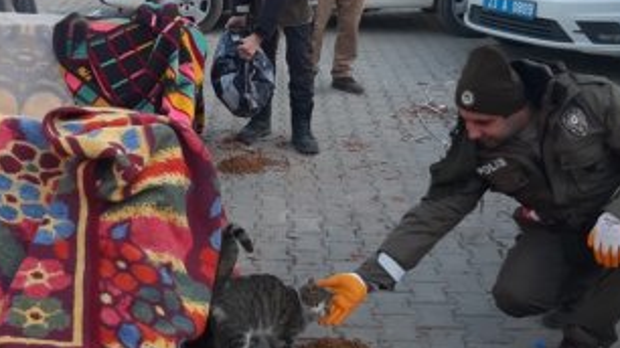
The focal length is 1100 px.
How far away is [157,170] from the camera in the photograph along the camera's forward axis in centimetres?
344

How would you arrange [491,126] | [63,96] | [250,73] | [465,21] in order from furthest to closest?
[465,21] > [250,73] > [63,96] > [491,126]

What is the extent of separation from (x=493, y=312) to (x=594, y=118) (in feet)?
3.99

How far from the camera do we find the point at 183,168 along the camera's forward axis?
3.53 m

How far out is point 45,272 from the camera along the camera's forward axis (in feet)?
10.8

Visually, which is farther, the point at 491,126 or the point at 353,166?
the point at 353,166

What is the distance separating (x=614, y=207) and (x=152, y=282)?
1.69 m

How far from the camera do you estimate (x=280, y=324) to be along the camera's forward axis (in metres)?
4.29

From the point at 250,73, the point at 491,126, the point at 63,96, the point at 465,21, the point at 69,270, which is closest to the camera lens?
the point at 69,270

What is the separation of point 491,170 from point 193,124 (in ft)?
4.88

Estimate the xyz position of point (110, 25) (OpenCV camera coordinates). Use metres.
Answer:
(-0.95, -0.71, 5.14)

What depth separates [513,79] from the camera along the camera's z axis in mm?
3989

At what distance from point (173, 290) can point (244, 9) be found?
151 inches

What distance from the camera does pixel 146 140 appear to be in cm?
345

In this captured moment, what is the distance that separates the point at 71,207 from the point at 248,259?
2.07 meters

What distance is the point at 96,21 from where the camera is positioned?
17.1 feet

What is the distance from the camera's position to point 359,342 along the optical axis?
15.1 feet

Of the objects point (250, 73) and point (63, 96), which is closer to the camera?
point (63, 96)

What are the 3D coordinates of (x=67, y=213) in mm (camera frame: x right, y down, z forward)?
(-758, 124, 3412)

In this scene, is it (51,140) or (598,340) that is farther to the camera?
(598,340)

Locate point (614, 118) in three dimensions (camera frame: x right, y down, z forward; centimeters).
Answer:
(112, -21, 410)

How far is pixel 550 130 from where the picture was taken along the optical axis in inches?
162

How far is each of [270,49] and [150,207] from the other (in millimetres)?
3850
